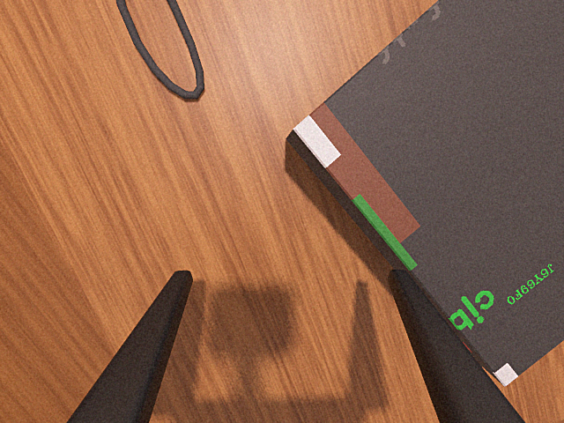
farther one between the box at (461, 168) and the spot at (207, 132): spot at (207, 132)
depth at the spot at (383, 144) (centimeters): 12
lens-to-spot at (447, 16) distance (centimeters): 11
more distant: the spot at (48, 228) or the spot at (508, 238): spot at (48, 228)
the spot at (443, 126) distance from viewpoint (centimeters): 12
